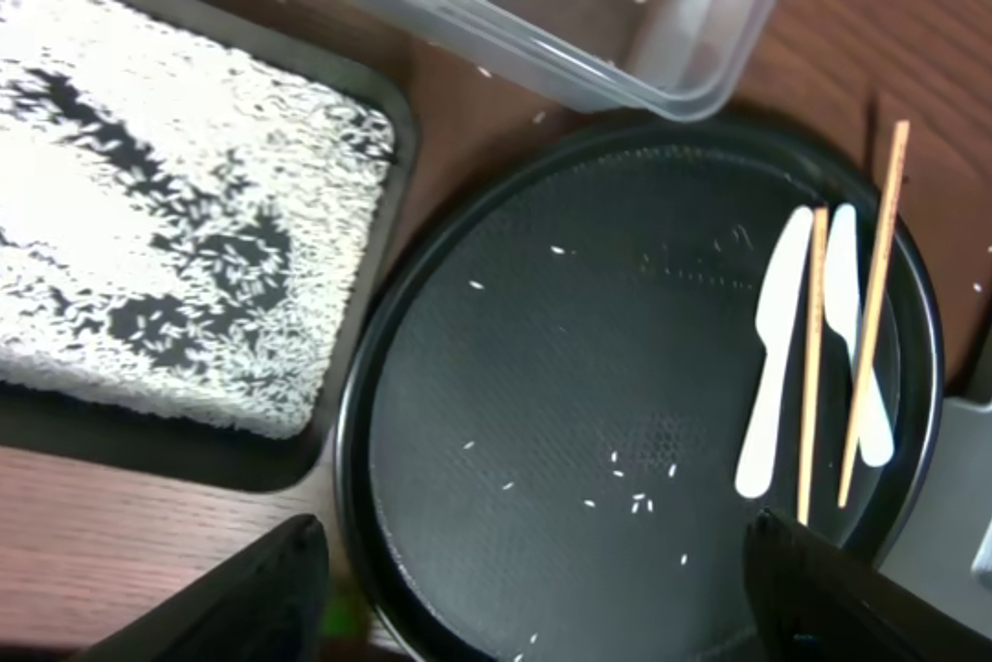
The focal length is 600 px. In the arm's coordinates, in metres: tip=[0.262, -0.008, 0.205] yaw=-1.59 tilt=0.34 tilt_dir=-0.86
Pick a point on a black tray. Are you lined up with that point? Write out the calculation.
Black tray: at (6, 414)
Where the gripper would land: (426, 305)
Offset right in the image ≈ -0.176 m
Offset up in the image ≈ -0.037 m
Image right, in the arm's axes = (cos(yaw), sin(yaw)) = (cos(-1.59), sin(-1.59)) = (-0.019, -1.000)
Image up, in the arm's axes = (-sin(yaw), cos(yaw)) = (1.000, -0.019)
Move = offset right * image right + offset up * image up = -0.176 * (-0.019, -1.000) + (-0.037) * (1.000, -0.019) = (-0.034, 0.177) m
New position = tip + move = (0.262, -0.008) + (-0.034, 0.177) = (0.228, 0.169) m
Distance to move = sqrt((-0.034)^2 + 0.177^2) = 0.180 m
Lined up (within 0.02 m)? 0.180 >= 0.02, so no
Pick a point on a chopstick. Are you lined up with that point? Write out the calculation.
Chopstick: at (888, 214)
Where the gripper would land: (426, 305)
Offset right in the image ≈ 0.250 m
Offset up in the image ≈ 0.045 m
Image right, in the arm's axes = (cos(yaw), sin(yaw)) = (cos(-1.59), sin(-1.59)) = (-0.019, -1.000)
Image up, in the arm's axes = (-sin(yaw), cos(yaw)) = (1.000, -0.019)
Move = offset right * image right + offset up * image up = 0.250 * (-0.019, -1.000) + 0.045 * (1.000, -0.019) = (0.040, -0.251) m
New position = tip + move = (0.262, -0.008) + (0.040, -0.251) = (0.302, -0.259) m
Distance to move = sqrt(0.040^2 + (-0.251)^2) = 0.254 m
Lined up (within 0.02 m)? 0.254 >= 0.02, so no
